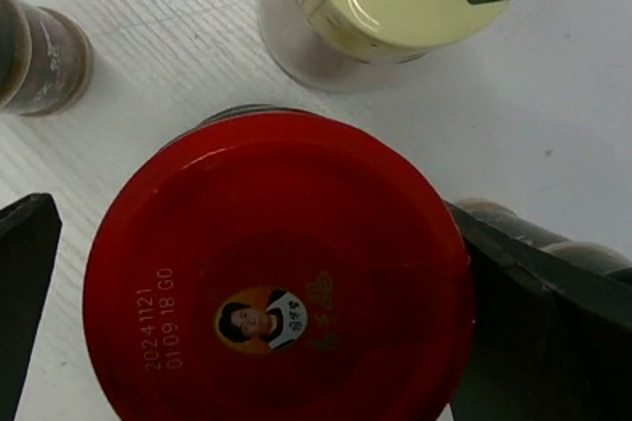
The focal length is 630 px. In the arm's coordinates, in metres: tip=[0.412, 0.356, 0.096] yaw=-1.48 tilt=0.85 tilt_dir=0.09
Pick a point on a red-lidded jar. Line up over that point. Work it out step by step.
Red-lidded jar: pixel (279, 293)
Spot straight below the gripper: (229, 207)
Offset right in the picture ≈ 0.008 m
Offset up in the picture ≈ -0.008 m
Picture right, in the arm's axes = (cos(yaw), sin(yaw)) = (cos(-1.48), sin(-1.48)) = (0.091, -0.996)
Picture up, in the arm's axes = (-sin(yaw), cos(yaw)) = (0.996, 0.091)
Move = offset right × picture right + offset up × picture up = 0.008 × (0.091, -0.996) + (-0.008) × (0.996, 0.091) = (-0.007, -0.009) m
New position = tip + move = (0.412, 0.356) + (-0.007, -0.009) = (0.405, 0.347) m
Length of the move = √((-0.007)² + (-0.009)²) = 0.011 m
Lined up before the move (within 0.02 m)? 0.011 < 0.02, so yes
